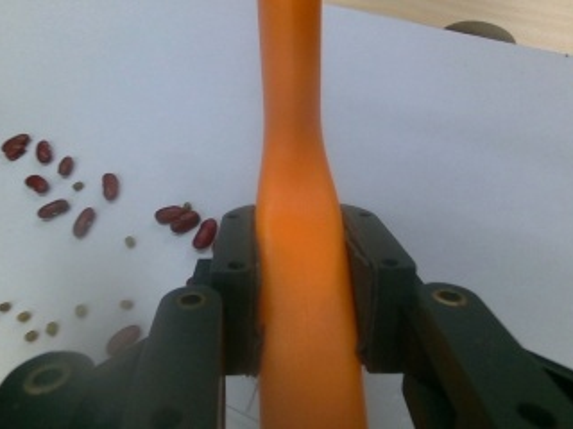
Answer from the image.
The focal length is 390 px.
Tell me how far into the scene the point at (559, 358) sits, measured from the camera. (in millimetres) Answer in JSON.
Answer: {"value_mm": 152}
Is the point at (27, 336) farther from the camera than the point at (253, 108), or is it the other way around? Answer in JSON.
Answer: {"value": "point at (253, 108)"}
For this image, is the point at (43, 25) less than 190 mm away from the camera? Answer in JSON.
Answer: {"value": false}
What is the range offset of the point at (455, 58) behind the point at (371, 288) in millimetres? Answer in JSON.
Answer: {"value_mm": 153}
